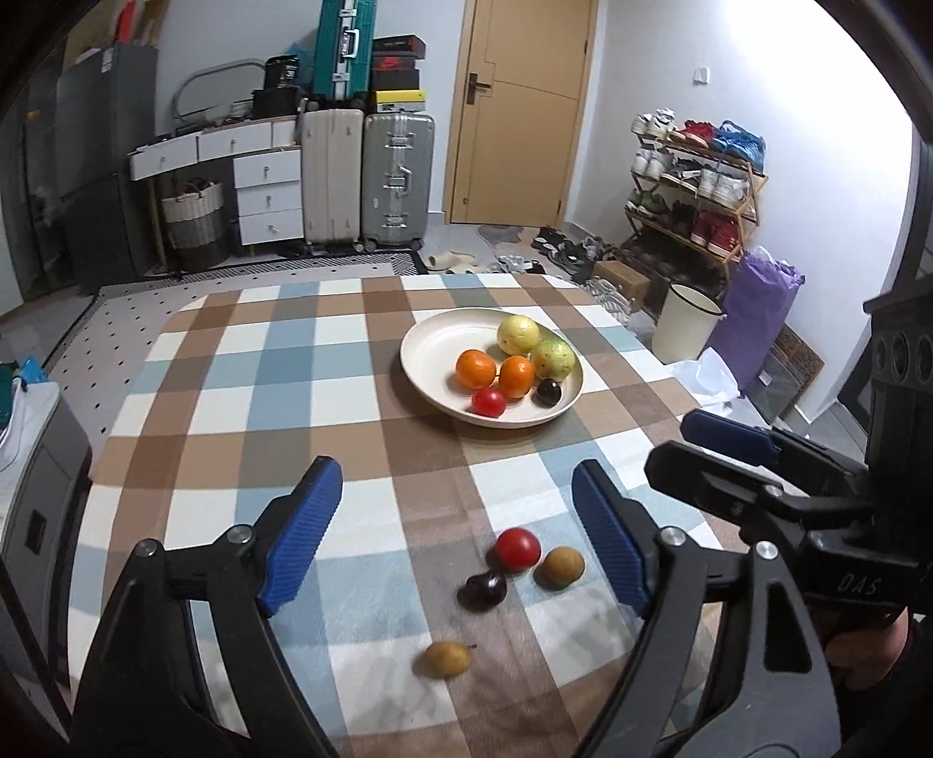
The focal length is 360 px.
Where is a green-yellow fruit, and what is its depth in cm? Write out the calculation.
Location: (516, 335)
Endpoints: (497, 335), (540, 335)
Apparent size = 540 − 497 = 43 px
Physical size ≈ 4.7 cm
Depth = focal length × physical size ÷ apparent size = 360 × 4.7 ÷ 43 = 39.3 cm
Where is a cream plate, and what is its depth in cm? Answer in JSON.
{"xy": [432, 346], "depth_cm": 40.7}
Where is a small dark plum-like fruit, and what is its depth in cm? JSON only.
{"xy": [549, 393], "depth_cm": 34.8}
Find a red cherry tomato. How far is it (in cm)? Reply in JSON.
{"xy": [516, 546], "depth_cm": 21.4}
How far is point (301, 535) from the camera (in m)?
0.084
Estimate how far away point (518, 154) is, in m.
2.108
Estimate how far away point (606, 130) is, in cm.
190.7
